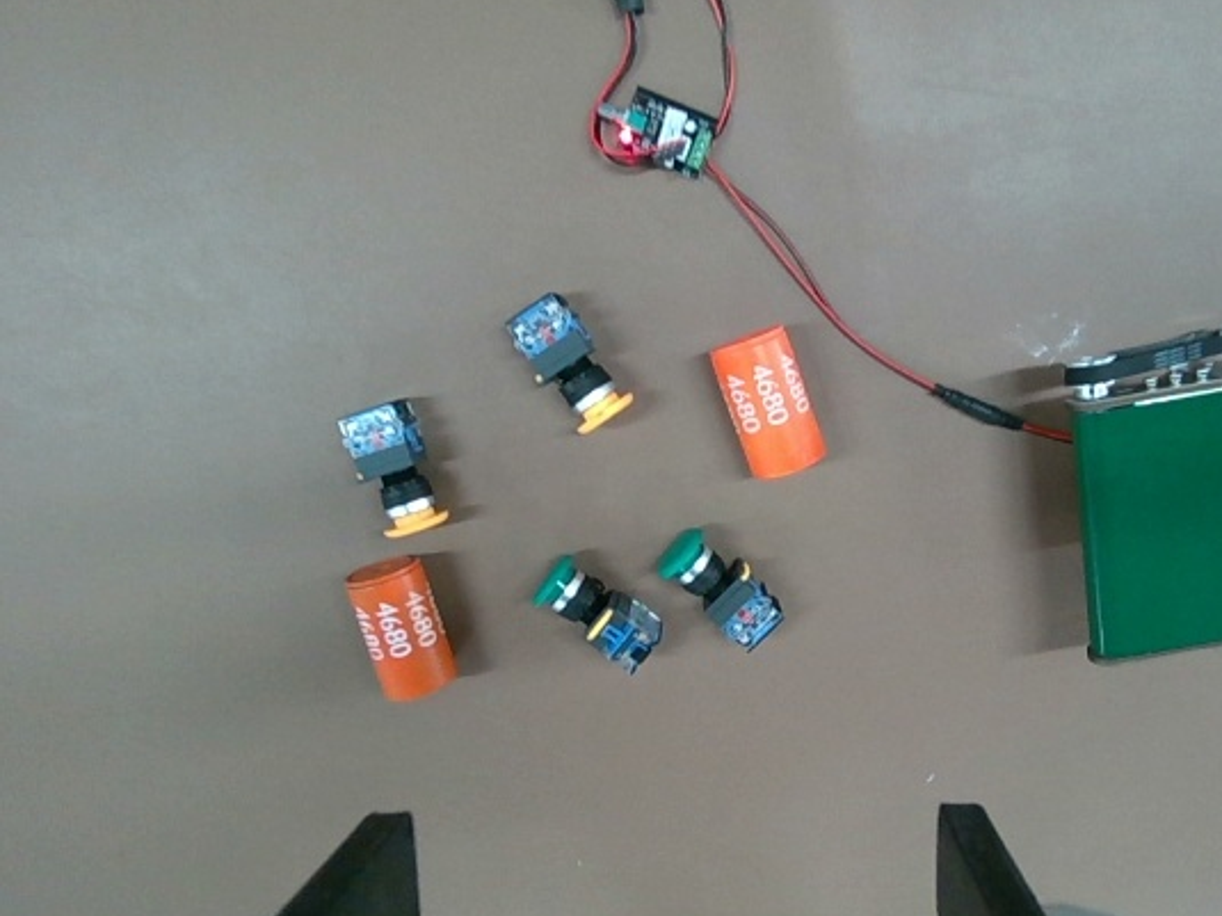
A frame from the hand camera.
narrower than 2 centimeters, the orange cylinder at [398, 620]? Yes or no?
No.

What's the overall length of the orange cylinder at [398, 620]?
Roughly 8.5 centimeters.

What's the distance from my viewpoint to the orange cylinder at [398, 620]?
Roughly 52.5 centimeters.

